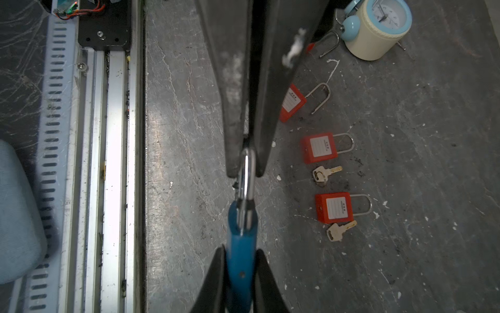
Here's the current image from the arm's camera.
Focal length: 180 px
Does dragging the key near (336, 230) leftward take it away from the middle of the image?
No.
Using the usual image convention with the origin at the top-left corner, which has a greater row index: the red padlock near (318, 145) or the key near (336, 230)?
The key.
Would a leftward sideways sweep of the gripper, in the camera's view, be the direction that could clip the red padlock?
No.
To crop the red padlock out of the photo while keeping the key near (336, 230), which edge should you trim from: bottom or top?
Top.
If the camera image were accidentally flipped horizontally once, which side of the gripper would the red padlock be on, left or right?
Left.
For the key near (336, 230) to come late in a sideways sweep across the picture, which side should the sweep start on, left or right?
Left.
